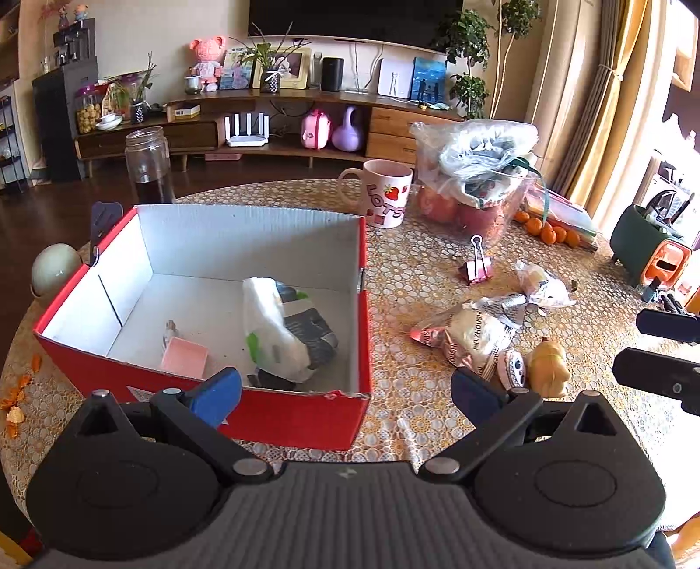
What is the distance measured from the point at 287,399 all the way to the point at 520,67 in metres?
2.045

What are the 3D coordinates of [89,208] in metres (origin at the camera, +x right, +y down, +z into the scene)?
(-1.507, -0.489, 1.441)

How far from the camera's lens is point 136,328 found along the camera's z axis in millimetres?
322

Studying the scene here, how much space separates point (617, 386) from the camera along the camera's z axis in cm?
32.1

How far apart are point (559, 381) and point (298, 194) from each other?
0.517m

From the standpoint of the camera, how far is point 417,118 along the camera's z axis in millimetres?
1496

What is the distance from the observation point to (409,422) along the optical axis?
28.4 centimetres

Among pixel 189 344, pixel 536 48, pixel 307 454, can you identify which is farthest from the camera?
pixel 536 48

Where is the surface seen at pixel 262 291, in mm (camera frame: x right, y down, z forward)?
(-65, 0, 248)

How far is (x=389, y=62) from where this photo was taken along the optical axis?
5.181 ft

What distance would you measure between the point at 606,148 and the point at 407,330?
5.821 ft

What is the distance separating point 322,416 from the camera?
0.204 meters

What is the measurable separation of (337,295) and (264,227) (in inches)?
4.66

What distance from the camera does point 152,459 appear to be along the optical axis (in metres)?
0.053

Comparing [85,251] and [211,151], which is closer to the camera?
[85,251]

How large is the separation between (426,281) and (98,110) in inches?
92.41

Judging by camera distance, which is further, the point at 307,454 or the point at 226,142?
the point at 226,142

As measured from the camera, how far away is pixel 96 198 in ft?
4.984

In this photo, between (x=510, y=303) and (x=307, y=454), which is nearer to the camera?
(x=307, y=454)

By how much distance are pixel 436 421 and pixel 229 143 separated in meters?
1.879

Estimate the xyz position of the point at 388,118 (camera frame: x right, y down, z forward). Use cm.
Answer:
(21.7, -88.9, 150.7)

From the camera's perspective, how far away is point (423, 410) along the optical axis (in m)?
0.295

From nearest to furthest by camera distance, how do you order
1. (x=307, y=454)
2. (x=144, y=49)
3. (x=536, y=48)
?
(x=307, y=454) → (x=536, y=48) → (x=144, y=49)
